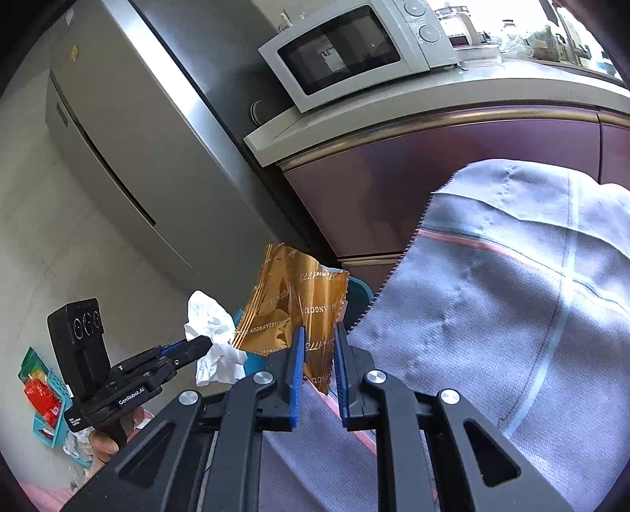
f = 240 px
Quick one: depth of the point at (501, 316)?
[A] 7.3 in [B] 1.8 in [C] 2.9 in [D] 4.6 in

D

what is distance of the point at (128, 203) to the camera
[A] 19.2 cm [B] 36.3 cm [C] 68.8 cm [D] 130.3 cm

C

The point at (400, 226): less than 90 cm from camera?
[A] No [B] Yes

B

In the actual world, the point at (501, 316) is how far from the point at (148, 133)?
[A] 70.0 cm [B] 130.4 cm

A

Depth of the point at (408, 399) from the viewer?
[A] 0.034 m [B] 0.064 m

B

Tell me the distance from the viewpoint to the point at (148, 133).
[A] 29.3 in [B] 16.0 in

B

